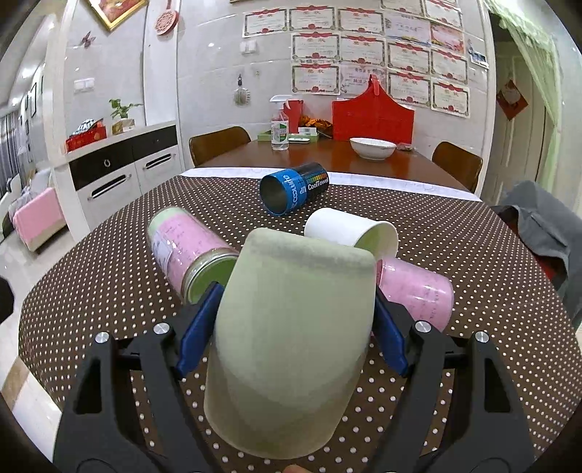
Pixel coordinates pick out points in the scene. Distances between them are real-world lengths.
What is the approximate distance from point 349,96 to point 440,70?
612mm

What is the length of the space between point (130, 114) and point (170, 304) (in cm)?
167.8

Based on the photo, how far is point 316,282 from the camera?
3.64 inches

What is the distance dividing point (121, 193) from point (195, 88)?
838mm

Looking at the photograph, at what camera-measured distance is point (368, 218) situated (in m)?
0.350

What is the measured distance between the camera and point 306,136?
39.52 inches

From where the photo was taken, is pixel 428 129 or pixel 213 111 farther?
pixel 213 111

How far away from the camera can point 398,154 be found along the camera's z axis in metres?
0.812

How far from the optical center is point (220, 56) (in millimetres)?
1067

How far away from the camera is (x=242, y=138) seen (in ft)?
3.447

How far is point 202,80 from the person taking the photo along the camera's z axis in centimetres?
116.8

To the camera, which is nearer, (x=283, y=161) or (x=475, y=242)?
(x=475, y=242)

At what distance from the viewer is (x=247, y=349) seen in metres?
0.080

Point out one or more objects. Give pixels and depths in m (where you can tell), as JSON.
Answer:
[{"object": "green cup", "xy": [291, 327], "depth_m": 0.084}, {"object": "tablecloth", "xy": [509, 327]}]

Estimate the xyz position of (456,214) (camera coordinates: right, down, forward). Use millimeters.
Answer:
(333, -29, 365)

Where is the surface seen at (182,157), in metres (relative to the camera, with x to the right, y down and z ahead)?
(-0.809, -0.521, 1.466)

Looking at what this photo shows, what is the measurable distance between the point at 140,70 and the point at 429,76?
6.617 feet

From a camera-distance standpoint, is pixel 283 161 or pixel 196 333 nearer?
pixel 196 333
